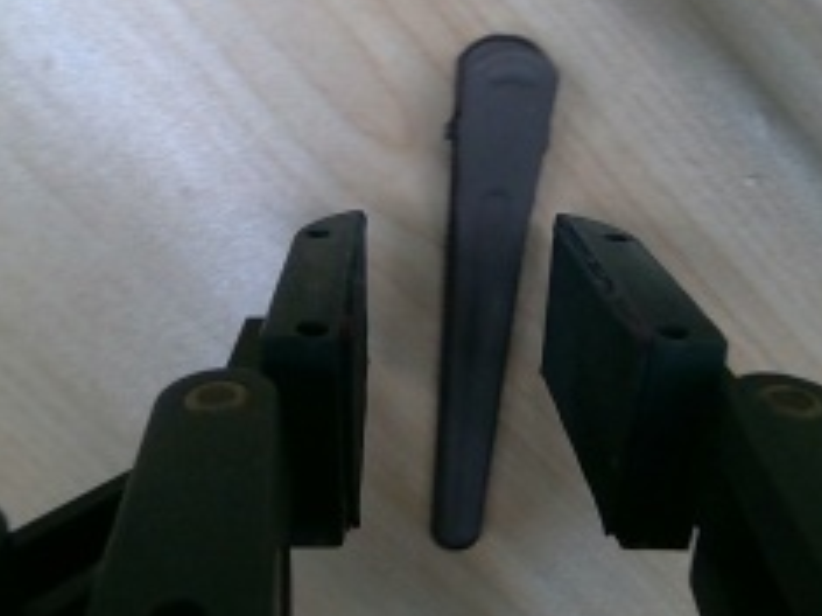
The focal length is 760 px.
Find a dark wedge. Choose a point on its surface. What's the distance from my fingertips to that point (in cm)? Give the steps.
Where the fingertips would meet: at (457, 296), depth ~ 11.2 cm
Dark wedge: at (487, 292), depth ~ 10.6 cm
Forward = object depth - fingertip depth = 10.6 - 11.2 = -0.6 cm
Right of the fingertips ~ 0.4 cm
Down from the fingertips ~ -0.1 cm
Straight-line distance = sqrt(forward**2 + right**2 + down**2) = sqrt((-0.6)**2 + 0.4**2 + (-0.1)**2) = 0.7 cm
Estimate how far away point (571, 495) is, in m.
0.122
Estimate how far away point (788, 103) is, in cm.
10.7
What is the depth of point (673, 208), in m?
0.111
